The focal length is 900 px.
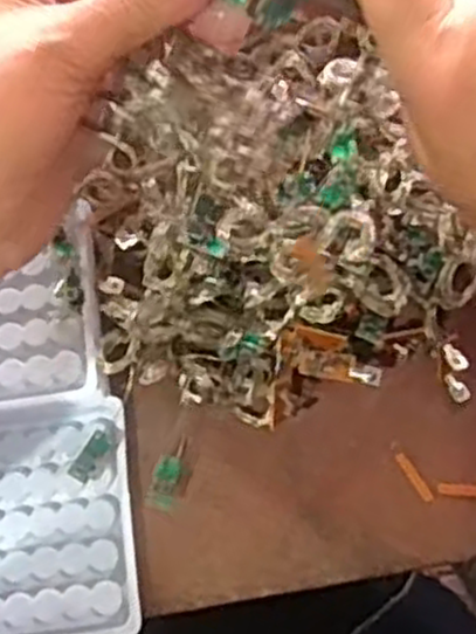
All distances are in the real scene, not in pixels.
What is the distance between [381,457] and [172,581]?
3.93 inches

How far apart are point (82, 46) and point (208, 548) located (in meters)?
0.217

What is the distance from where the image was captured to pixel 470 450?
387 millimetres

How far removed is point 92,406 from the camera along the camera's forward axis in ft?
1.297

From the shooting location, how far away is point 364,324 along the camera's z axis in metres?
0.387

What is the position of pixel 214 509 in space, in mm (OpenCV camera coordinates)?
(-10, 80, 388)

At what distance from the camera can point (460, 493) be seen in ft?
1.255

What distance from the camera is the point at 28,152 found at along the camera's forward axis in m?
0.263

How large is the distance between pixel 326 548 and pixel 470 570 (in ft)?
2.368

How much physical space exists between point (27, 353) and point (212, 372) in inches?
3.09

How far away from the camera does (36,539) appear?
381 mm

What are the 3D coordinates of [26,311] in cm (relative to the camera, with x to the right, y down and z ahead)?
(-9.1, -0.2, 38.8)

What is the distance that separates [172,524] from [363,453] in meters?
0.085

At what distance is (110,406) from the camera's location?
38.8cm

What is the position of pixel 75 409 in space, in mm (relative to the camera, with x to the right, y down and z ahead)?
(-70, 40, 395)

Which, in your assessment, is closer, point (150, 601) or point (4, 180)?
point (4, 180)

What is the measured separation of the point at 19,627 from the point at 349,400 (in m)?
0.162

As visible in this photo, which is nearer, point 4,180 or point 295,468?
point 4,180

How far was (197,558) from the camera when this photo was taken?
38.2 cm

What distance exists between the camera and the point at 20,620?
373 millimetres

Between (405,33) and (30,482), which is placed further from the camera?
(30,482)
